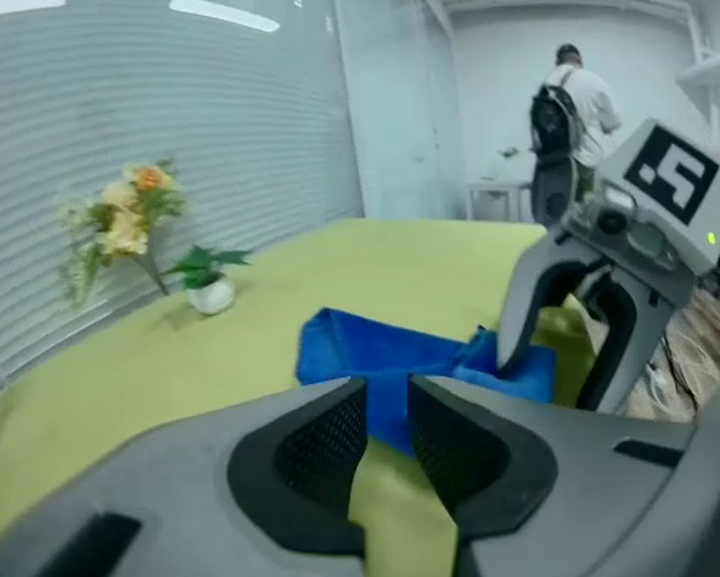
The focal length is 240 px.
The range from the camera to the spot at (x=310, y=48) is 51.1cm.
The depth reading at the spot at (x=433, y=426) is 8.7cm.
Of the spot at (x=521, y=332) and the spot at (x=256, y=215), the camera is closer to the spot at (x=521, y=332).
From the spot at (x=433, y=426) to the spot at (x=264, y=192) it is 60.4cm.
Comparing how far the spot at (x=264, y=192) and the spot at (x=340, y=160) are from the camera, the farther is the spot at (x=340, y=160).
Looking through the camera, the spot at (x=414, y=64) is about 107.3cm away.
